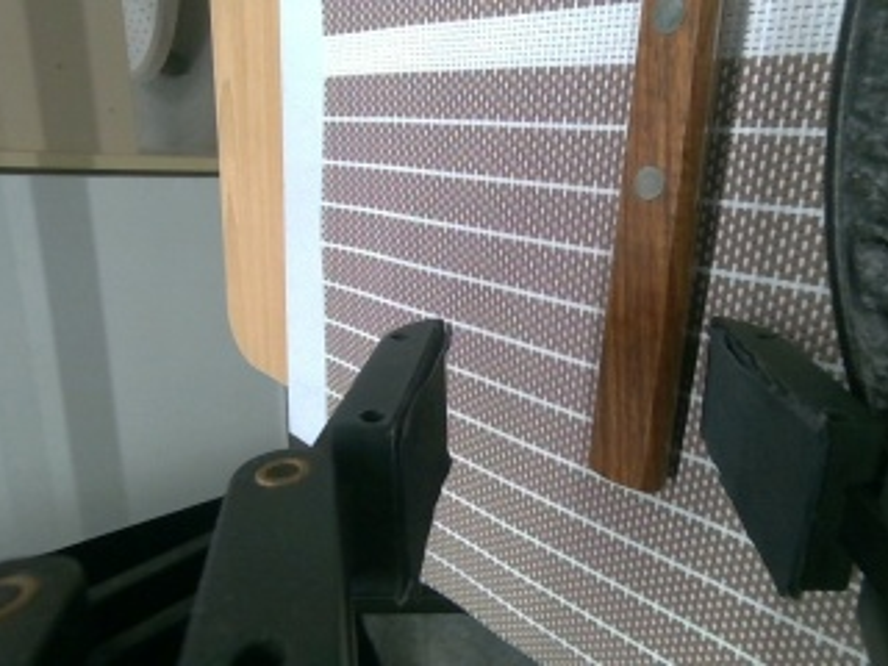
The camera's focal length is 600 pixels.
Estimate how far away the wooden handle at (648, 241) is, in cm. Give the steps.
True size ≈ 1.5 cm
Edges: (615, 238), (695, 247)
Size in pixels = √((695 − 615)² + (247 − 238)²) = 81 px
Depth = focal length × true size / size in pixels = 600 × 1.5 / 81 = 11.1 cm
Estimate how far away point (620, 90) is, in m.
0.12
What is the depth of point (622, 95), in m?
0.12
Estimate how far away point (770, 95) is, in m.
0.10
